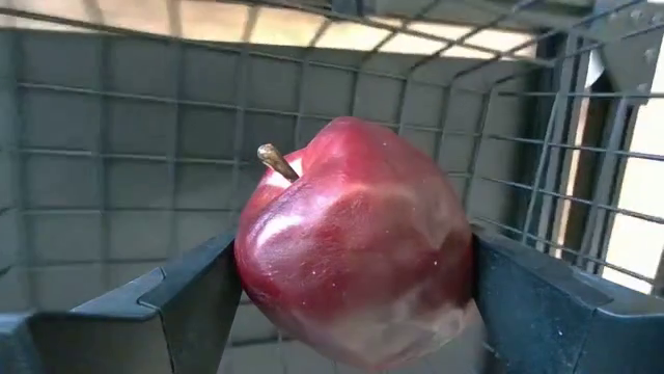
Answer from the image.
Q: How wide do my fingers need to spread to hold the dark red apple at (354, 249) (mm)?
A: Close to 63 mm.
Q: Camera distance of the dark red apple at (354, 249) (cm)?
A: Depth: 7.3 cm.
